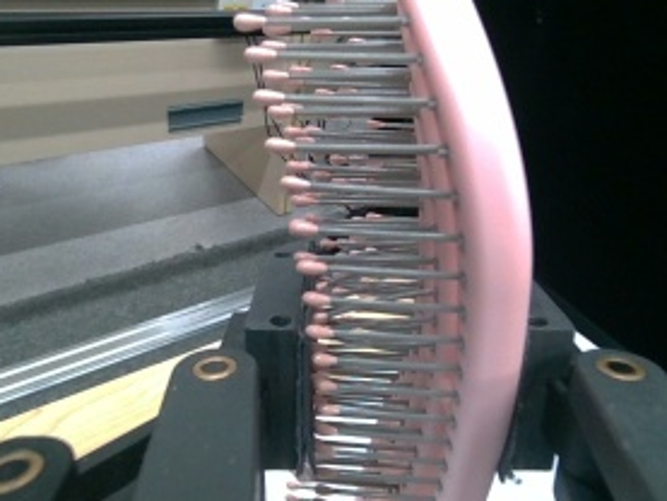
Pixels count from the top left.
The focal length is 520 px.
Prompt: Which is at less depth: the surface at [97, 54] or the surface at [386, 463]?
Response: surface at [386, 463]

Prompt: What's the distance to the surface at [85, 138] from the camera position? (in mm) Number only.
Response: 1242

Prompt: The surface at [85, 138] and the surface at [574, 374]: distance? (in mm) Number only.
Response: 1357

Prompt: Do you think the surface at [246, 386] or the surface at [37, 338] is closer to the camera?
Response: surface at [246, 386]

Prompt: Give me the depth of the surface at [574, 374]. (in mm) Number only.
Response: 73

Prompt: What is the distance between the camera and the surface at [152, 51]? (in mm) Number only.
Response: 1222

